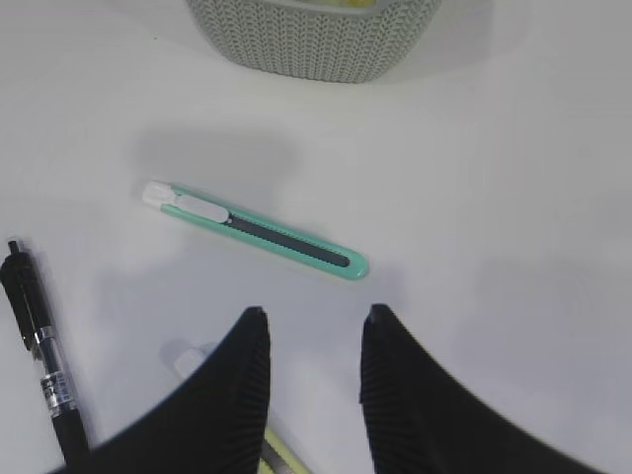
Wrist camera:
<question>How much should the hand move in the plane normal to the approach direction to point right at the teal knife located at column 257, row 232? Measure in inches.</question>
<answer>Left by 1.1 inches and down by 1.7 inches.</answer>
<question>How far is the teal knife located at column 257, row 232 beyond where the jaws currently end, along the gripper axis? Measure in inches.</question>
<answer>About 5.5 inches.</answer>
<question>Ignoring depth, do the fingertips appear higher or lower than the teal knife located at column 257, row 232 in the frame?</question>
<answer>Lower.</answer>
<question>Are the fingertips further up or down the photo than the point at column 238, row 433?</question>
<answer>Up.</answer>
